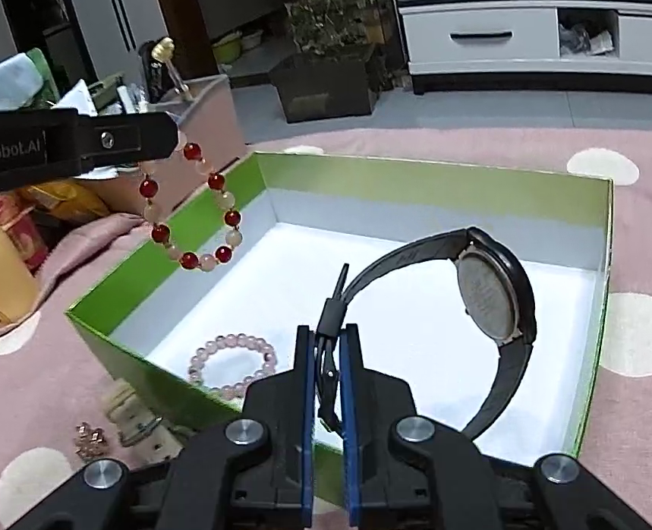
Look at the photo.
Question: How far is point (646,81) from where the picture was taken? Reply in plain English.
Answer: Roughly 1379 millimeters.

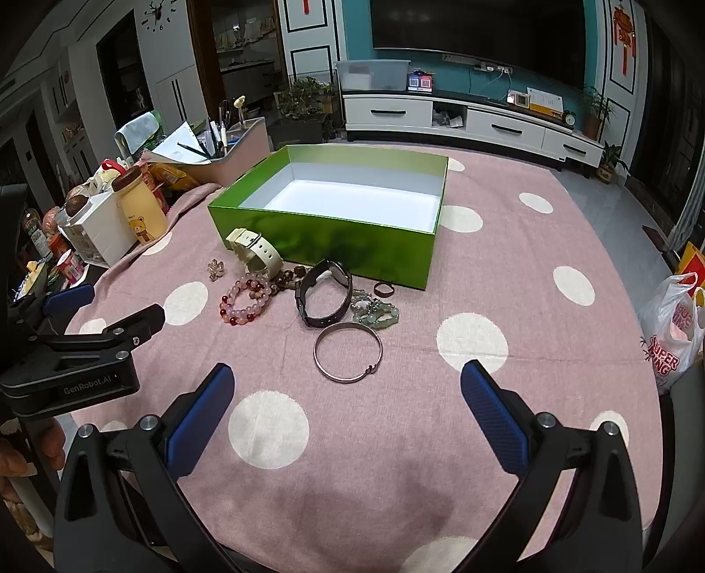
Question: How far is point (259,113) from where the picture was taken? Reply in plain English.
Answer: Roughly 3005 millimeters.

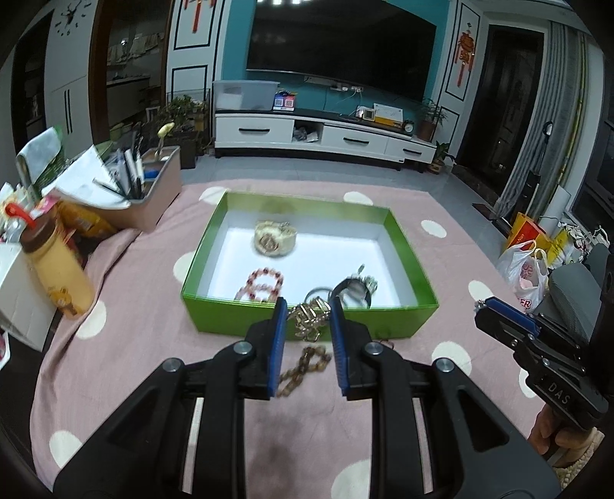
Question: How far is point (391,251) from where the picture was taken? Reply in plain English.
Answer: Roughly 368 millimeters.

